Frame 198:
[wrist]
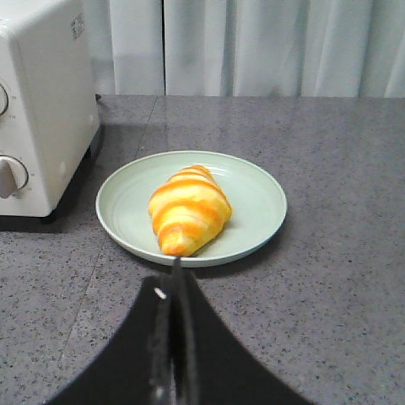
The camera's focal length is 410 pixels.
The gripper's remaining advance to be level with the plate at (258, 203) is thirty-two centimetres.
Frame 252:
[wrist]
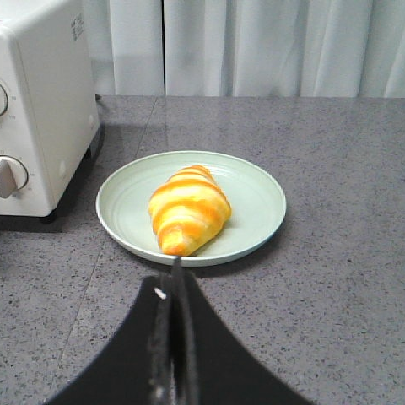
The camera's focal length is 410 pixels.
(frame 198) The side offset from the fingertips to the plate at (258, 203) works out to ten centimetres right.
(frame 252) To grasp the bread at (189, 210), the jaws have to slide right.
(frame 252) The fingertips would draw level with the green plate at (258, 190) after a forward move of thirty-three centimetres.
